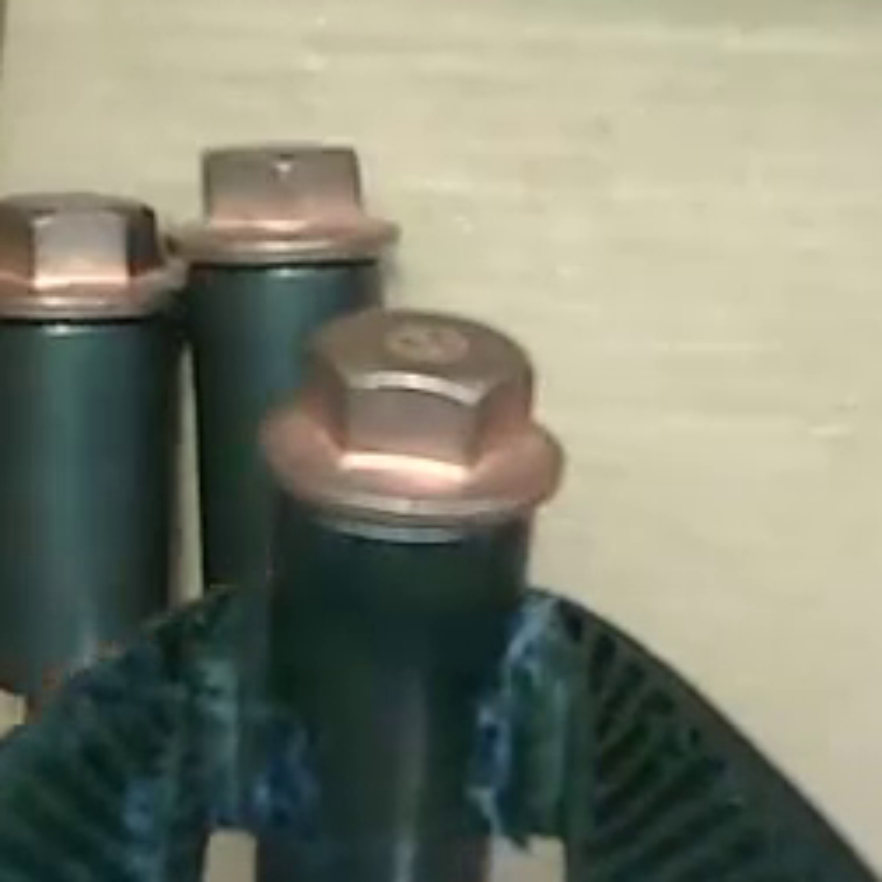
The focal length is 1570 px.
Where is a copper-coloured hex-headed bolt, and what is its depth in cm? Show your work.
Position in the image: (57, 253)
Edges: (68, 194), (68, 320)
Apparent size = 320 - 194 = 126 px
Real size: about 1.1 cm
Distance = focal length * real size / apparent size = 1570 * 1.1 / 126 = 13.7 cm
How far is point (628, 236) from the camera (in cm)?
15.7
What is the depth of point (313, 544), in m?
0.106
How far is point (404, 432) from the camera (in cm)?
10.5
